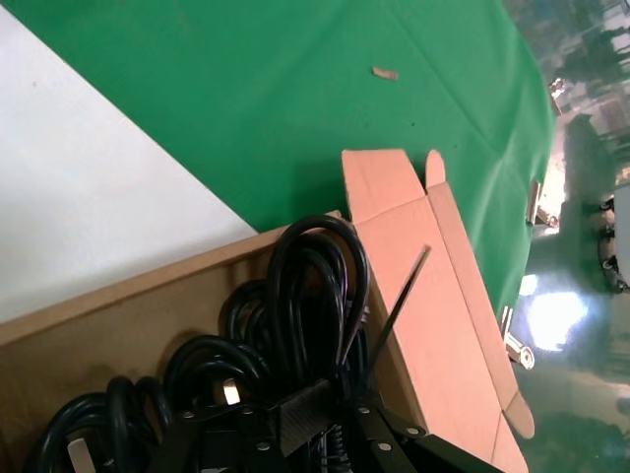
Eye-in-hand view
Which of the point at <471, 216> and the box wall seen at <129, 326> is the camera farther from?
the point at <471, 216>

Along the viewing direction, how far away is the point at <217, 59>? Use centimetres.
27cm

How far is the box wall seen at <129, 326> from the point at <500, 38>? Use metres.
0.62m

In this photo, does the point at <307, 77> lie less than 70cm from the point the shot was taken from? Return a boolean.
true

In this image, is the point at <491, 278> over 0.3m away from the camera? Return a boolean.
true

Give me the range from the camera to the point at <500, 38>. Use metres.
0.57m

